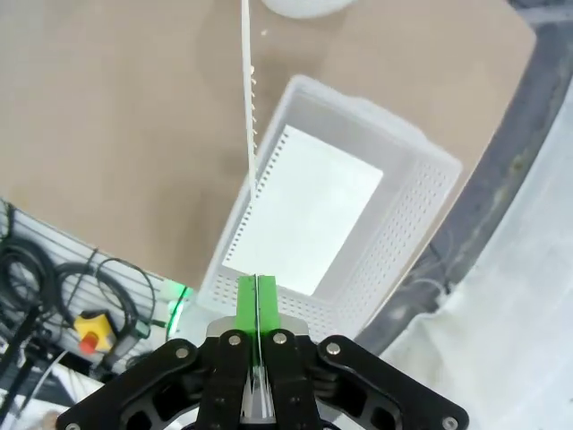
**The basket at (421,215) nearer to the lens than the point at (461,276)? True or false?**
True

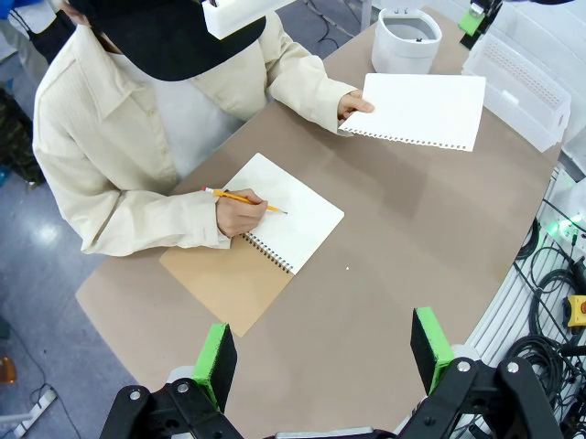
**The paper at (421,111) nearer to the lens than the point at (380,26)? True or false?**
True

